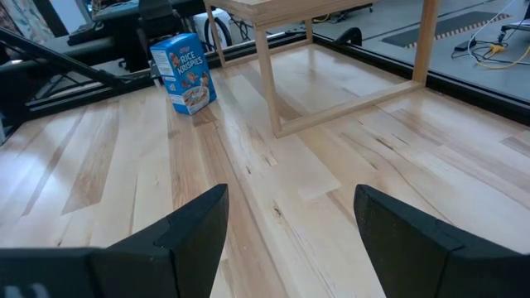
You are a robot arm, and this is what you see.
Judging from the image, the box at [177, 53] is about 12.7 cm long.
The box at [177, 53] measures 8.1 cm across.
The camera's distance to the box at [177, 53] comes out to 43.5 cm.
